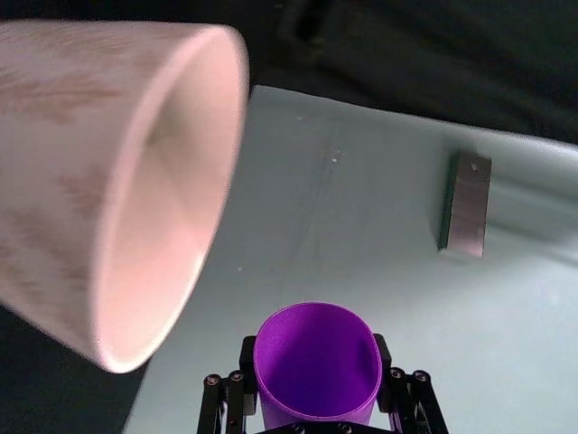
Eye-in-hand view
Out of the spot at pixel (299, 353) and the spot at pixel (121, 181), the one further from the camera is the spot at pixel (299, 353).
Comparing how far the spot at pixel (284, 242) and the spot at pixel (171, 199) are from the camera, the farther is the spot at pixel (284, 242).
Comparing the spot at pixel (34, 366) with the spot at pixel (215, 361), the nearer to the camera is the spot at pixel (34, 366).
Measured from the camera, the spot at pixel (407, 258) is 82 cm away.
